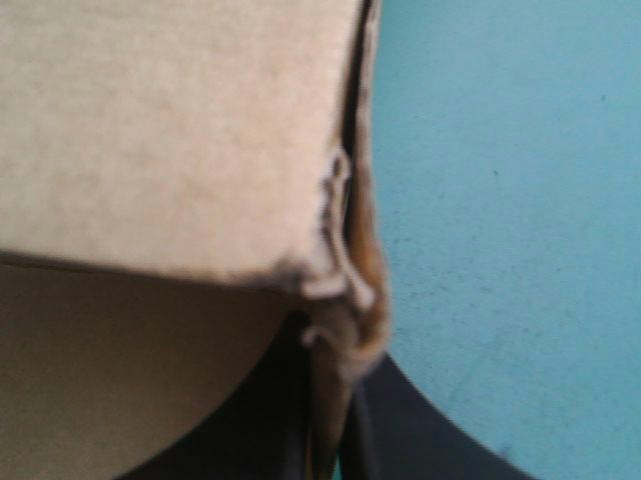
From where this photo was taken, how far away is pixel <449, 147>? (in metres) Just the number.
0.284
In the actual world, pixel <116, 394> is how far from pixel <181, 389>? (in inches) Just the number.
1.1
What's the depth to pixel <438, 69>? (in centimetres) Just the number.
30.9
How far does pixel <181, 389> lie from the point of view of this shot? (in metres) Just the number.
0.204
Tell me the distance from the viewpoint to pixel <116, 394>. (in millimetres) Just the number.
204
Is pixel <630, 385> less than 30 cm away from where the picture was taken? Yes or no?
yes
